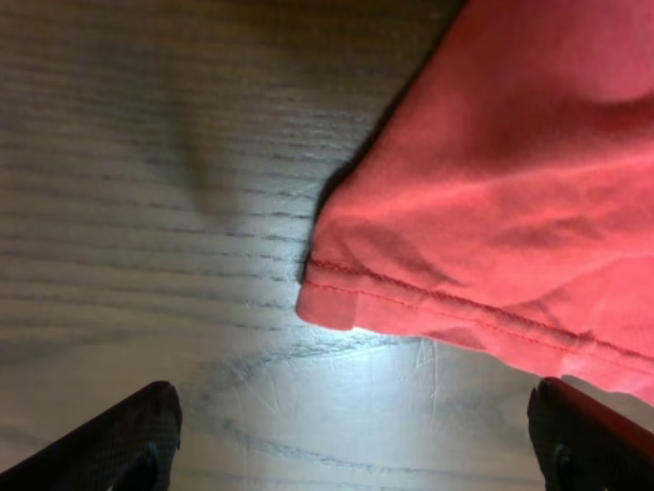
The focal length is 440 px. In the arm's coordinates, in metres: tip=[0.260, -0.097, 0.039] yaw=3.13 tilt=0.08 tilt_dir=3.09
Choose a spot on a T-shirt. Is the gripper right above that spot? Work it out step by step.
T-shirt: at (551, 232)
Going straight down, the gripper lands at: (342, 296)
Gap right in the picture: about 0.064 m
Gap up in the picture: about 0.017 m
Picture right, in the arm's axes = (cos(yaw), sin(yaw)) = (cos(3.13), sin(3.13)) = (-1.000, 0.012)
Picture up, in the arm's axes = (-sin(yaw), cos(yaw)) = (-0.012, -1.000)
Move = gap right * picture right + gap up * picture up = 0.064 * (-1.000, 0.012) + 0.017 * (-0.012, -1.000) = (-0.064, -0.016) m
Target = tip + move = (0.260, -0.097) + (-0.064, -0.016) = (0.196, -0.113) m
Distance to move = sqrt((-0.064)^2 + (-0.016)^2) = 0.066 m
Lined up (within 0.02 m)? 0.066 >= 0.02, so no
